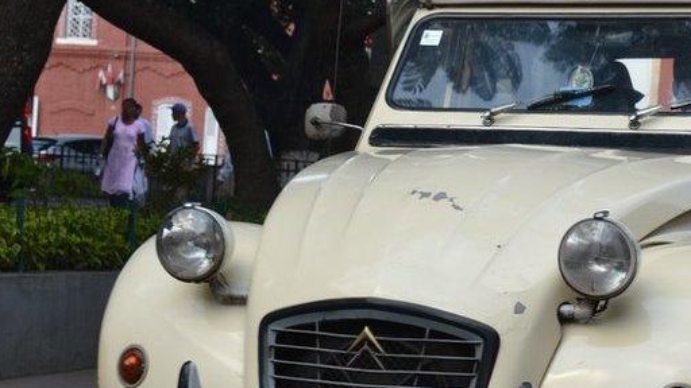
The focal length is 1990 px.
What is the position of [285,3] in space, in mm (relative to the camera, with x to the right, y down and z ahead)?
(-1134, -3624, 38116)

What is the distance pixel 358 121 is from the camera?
58.5 ft

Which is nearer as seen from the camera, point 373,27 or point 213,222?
point 213,222

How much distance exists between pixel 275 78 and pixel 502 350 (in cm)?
3474

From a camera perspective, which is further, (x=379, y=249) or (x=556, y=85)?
(x=556, y=85)

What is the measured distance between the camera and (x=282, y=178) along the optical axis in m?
18.3

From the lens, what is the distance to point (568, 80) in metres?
7.65

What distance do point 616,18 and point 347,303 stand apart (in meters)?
2.42

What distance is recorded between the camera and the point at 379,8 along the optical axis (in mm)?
15722

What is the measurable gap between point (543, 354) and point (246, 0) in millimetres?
31804

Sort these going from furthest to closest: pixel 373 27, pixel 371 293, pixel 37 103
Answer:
pixel 37 103 → pixel 373 27 → pixel 371 293

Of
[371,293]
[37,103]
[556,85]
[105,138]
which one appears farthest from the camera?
[37,103]

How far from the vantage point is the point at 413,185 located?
6.42 meters

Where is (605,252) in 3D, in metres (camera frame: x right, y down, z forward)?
(0.76, 0.17, 5.80)

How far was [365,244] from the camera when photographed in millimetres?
6033

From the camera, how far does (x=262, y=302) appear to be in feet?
19.8

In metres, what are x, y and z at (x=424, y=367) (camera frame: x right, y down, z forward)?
(0.23, 0.50, 5.76)

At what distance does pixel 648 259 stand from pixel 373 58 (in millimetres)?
12416

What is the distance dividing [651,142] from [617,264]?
161 cm

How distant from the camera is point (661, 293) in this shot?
5943 mm

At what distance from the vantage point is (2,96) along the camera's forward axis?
44.2 ft

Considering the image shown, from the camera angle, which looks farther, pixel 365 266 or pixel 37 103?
pixel 37 103

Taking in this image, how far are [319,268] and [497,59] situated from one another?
2088 millimetres
